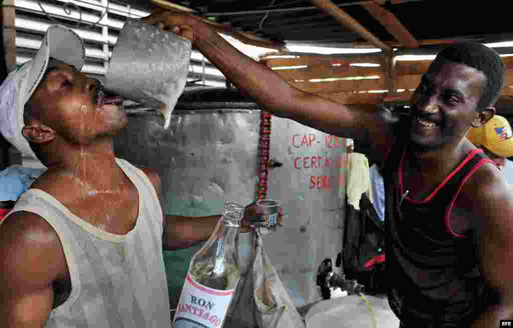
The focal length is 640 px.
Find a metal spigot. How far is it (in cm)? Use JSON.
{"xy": [335, 281], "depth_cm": 275.1}
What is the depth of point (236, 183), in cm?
251.0
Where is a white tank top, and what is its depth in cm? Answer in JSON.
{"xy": [109, 263], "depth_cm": 165.4}
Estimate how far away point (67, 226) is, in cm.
161.1
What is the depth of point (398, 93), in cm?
343.0
